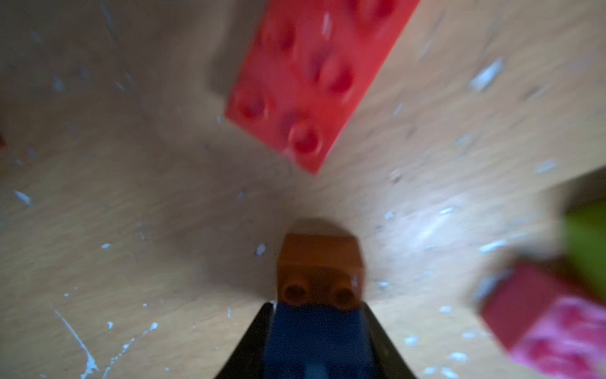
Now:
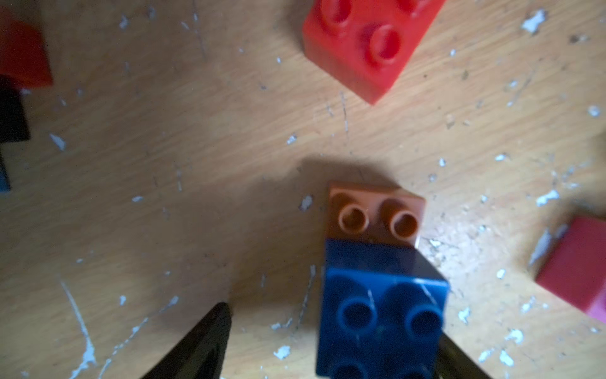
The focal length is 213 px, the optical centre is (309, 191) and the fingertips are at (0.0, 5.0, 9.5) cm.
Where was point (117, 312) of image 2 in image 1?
[108, 334]
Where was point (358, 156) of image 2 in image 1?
[306, 208]
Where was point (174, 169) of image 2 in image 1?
[134, 221]
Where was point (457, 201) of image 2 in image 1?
[403, 249]
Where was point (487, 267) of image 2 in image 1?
[432, 303]
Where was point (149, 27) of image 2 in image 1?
[85, 88]
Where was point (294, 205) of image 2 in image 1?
[250, 251]
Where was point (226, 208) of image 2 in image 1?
[188, 254]
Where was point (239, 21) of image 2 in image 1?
[173, 80]
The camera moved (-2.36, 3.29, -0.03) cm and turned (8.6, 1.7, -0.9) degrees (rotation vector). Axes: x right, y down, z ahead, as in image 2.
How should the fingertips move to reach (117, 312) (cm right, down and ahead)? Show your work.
Match in image 1: (108, 334)
Lens distortion: small
Without the rotation = (108, 334) rotated by (-8.6, -1.7, 0.9) degrees = (66, 388)
Shift in y = 388 − 312 = 76 px
Pixels from centre = 388 − 191 = 197 px
Depth = (focal length × move down − pixels from centre × move ahead) / shift = (213 × 3.29 − 197 × (-0.03)) / 76 = (700.77 − (-5.91)) / 76 = 706.68 / 76 = 9.3 cm
Right of the camera ≈ -8.5 cm
Down from the camera ≈ 5.0 cm
From the fingertips = (right, down, depth) − fingertips = (-8.5, 5.0, 9.3) − (0.0, 5.0, 9.5) = (-8.5, 0.0, -0.2) cm
If I closed now, would that point be between the fingertips? no
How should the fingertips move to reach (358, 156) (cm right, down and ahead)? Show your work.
Match in image 1: (306, 208)
Lens distortion: small
Without the rotation = (306, 208) rotated by (-8.6, -1.7, 0.9) degrees = (299, 241)
Shift in y = 241 − 156 = 85 px
Pixels from centre = 241 − 191 = 50 px
Depth = (focal length × move down − pixels from centre × move ahead) / shift = (213 × 3.29 − 50 × (-0.03)) / 85 = (700.77 − (-1.5)) / 85 = 702.27 / 85 = 8.3 cm
Right of the camera = (x − centre x) × depth / focal length = (358 − 309) × 8.3 / 213 = 1.9 cm
Down from the camera = (y − centre y) × depth / focal length = (156 − 191) × 8.3 / 213 = -1.4 cm
From the fingertips = (right, down, depth) − fingertips = (1.9, -1.4, 8.3) − (0.0, 5.0, 9.5) = (1.9, -6.4, -1.2) cm
If I closed now, would that point be between the fingertips? no
